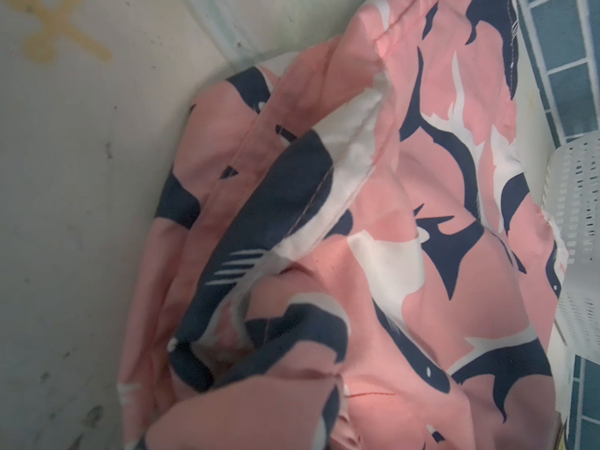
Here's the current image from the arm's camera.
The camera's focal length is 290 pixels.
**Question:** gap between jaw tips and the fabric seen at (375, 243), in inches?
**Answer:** 2.3

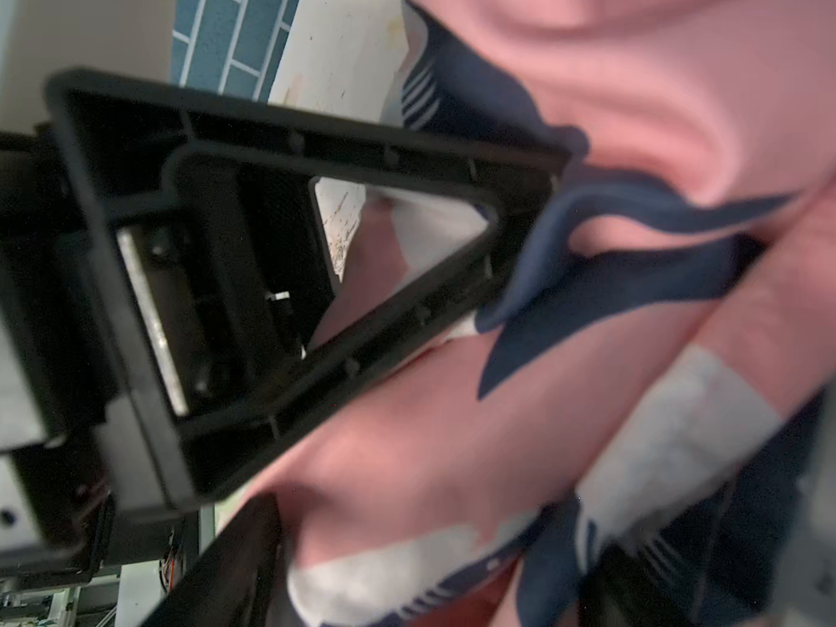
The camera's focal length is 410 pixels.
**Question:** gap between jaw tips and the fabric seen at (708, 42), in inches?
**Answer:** 3.8

